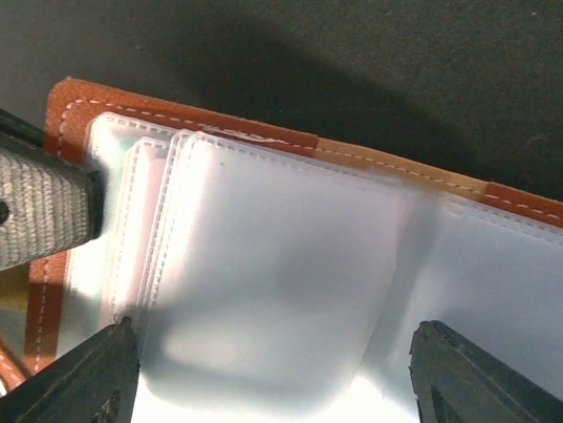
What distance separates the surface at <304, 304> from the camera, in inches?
Its depth is about 3.6 in.

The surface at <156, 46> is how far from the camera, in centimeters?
13.4 cm or so.

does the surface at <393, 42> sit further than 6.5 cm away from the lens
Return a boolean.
true

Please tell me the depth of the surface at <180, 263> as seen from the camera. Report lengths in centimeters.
About 8.7 cm from the camera.

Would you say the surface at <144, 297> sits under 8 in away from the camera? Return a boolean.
true

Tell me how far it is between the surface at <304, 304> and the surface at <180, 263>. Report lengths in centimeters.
Estimated: 2.9 cm.

